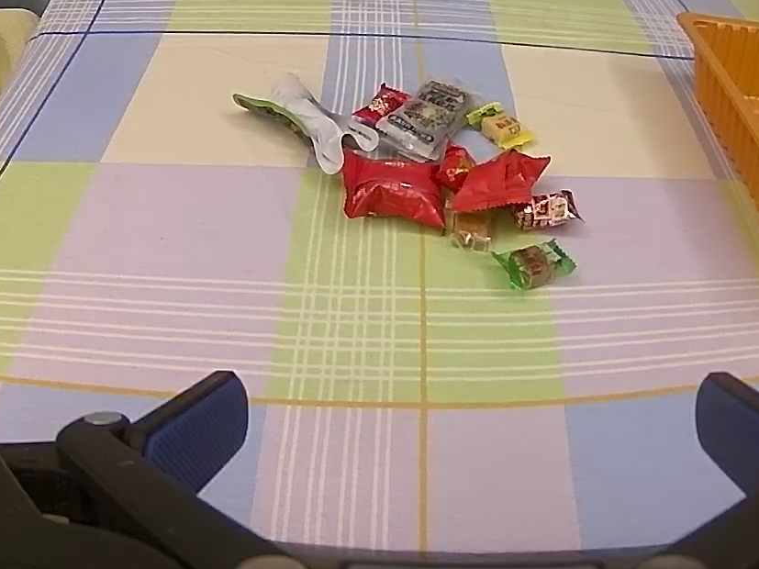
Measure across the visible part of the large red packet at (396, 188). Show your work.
Physical span ≈ 6.0 cm
Edges: (342, 180), (441, 195)
Apparent span = sqrt((441 - 342)^2 + (195 - 180)^2) = 100 px
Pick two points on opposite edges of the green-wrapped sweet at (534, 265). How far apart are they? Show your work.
Physical span ≈ 3.9 cm
Edges: (505, 272), (571, 258)
Apparent span = sqrt((571 - 505)^2 + (272 - 258)^2) = 67 px
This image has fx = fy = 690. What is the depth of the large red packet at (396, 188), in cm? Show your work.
Distance = focal length * physical span / apparent span = 690 * 6.0 / 100 = 41.4 cm
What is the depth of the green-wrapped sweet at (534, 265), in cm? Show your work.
Distance = focal length * physical span / apparent span = 690 * 3.9 / 67 = 40.2 cm
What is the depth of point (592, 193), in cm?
46.0
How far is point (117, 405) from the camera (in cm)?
29.8
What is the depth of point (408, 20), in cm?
59.5
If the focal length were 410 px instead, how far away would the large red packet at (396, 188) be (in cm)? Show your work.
Distance = focal length * physical span / apparent span = 410 * 6.0 / 100 = 24.6 cm
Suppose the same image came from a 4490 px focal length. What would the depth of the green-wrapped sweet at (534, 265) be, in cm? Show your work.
Distance = focal length * physical span / apparent span = 4490 * 3.9 / 67 = 261.4 cm
